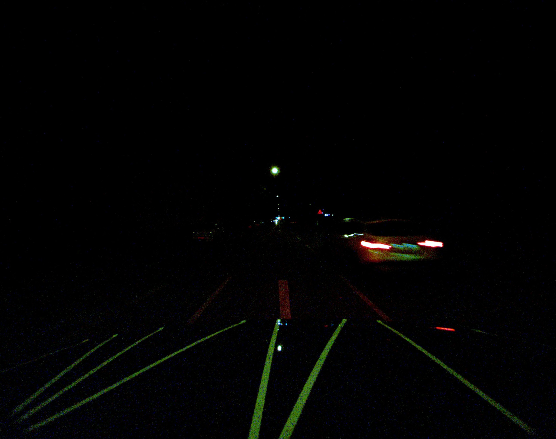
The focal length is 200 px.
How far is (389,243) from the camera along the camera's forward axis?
354 cm

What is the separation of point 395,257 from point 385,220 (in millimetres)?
10190

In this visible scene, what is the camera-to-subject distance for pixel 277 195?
5461 centimetres

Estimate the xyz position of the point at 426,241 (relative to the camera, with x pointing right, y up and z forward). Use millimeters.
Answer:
(2728, -363, 3614)

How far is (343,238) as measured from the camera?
5.77 metres

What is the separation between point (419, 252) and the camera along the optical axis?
10.5 feet

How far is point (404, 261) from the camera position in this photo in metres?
3.21

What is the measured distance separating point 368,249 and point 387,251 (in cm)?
59

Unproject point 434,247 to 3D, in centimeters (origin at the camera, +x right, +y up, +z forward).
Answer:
(262, -44, 328)

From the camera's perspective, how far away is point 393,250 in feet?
11.1

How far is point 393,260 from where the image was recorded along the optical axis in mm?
3347

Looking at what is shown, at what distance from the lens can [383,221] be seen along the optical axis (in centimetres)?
1262

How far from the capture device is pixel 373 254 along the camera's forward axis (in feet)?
12.5

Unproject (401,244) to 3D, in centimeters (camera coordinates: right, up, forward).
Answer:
(212, -39, 337)

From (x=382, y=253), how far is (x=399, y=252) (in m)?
0.31
